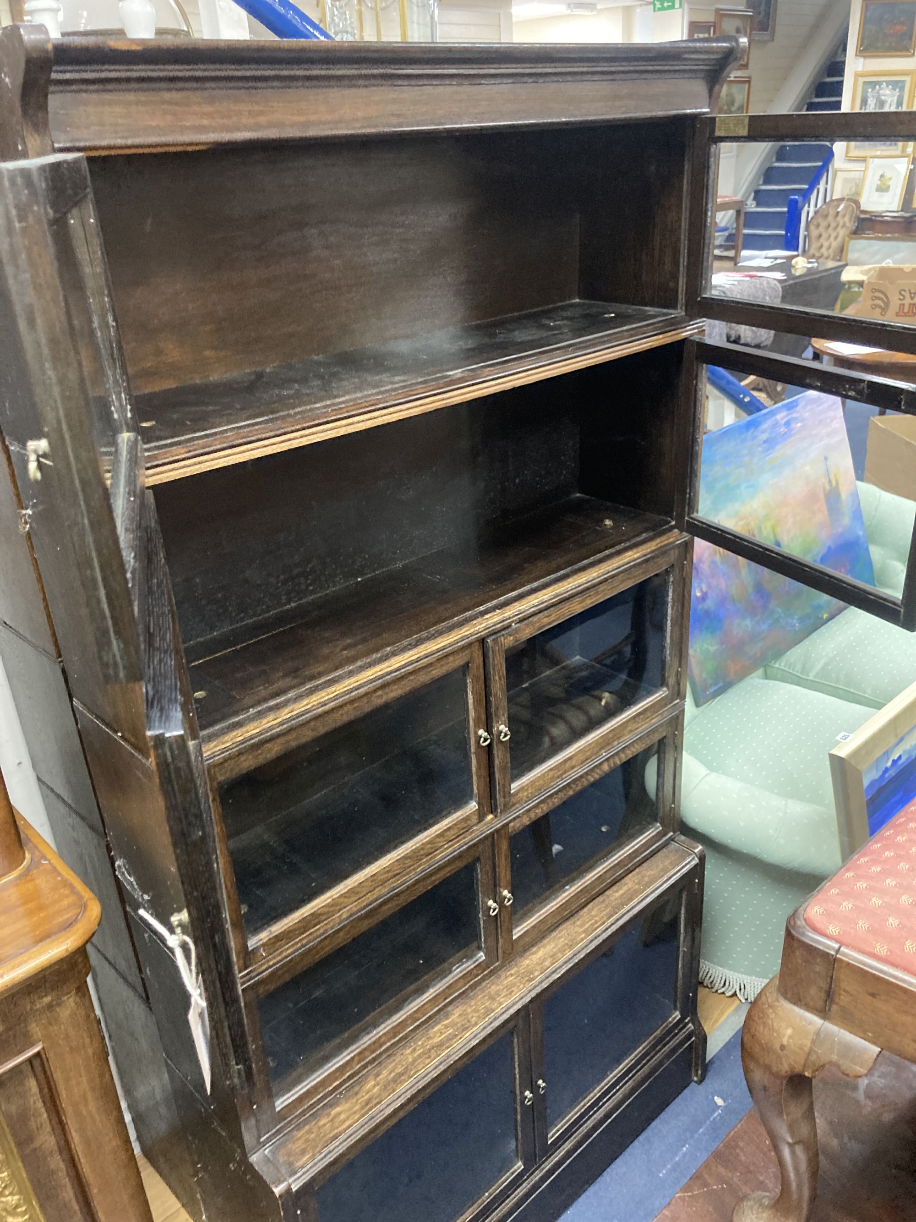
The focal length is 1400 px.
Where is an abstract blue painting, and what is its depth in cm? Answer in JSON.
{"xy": [782, 512], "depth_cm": 308.0}
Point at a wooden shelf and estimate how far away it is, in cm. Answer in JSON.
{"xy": [385, 384], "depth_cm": 217.9}
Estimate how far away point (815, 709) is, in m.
3.318
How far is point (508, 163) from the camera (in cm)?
255.8
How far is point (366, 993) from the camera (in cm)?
247.1
